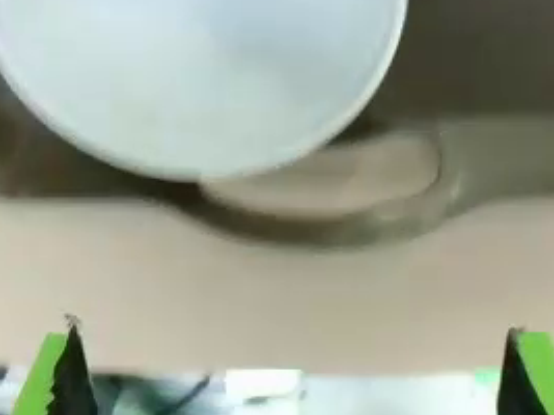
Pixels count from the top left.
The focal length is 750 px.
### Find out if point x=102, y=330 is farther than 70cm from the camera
no

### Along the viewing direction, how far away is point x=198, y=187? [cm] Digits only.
26.5

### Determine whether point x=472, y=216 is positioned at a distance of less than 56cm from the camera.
yes

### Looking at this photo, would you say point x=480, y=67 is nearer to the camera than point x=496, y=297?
yes

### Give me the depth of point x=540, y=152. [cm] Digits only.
25.0

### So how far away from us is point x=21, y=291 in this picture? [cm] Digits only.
33.3

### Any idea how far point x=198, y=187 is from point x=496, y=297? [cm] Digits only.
13.9

